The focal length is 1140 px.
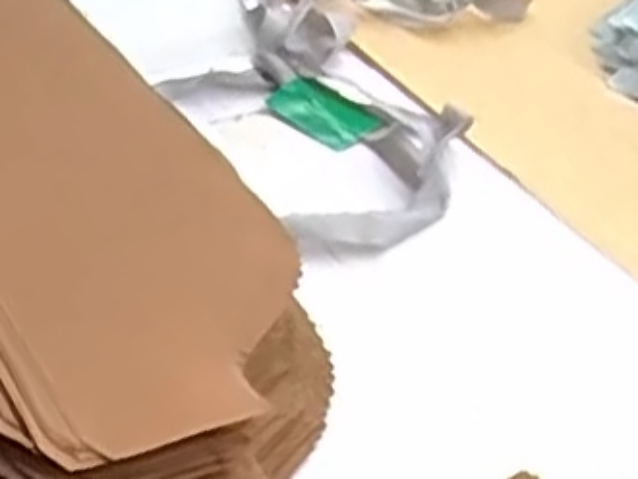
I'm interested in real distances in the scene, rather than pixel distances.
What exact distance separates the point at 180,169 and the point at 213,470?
0.559 feet

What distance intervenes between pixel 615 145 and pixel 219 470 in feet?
1.164

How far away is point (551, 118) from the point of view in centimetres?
69.9

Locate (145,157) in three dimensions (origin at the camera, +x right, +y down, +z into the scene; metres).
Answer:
(-0.085, -0.040, 0.555)

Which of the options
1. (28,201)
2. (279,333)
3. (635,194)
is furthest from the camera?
(635,194)

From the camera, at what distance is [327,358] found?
503mm

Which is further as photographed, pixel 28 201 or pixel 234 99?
pixel 234 99

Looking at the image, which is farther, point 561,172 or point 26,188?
point 561,172

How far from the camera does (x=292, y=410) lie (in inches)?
18.48

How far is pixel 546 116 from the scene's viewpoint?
70.1 centimetres

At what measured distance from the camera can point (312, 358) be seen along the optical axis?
1.622ft

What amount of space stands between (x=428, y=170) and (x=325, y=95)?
0.118 meters

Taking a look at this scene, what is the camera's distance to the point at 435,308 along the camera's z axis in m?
0.549

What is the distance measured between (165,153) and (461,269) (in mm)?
154

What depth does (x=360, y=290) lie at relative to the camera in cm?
55.0

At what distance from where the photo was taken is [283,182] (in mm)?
609

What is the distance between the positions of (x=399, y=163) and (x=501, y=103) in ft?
0.377

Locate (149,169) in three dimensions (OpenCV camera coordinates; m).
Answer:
(-0.083, -0.034, 0.553)

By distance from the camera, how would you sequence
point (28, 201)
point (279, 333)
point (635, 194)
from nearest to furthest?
point (279, 333)
point (28, 201)
point (635, 194)

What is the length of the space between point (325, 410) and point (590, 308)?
0.483ft

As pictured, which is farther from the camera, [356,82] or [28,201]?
[356,82]

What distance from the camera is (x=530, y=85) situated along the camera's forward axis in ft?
2.371

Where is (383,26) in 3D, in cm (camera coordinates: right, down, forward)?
(4.3, -14.1, 75.0)
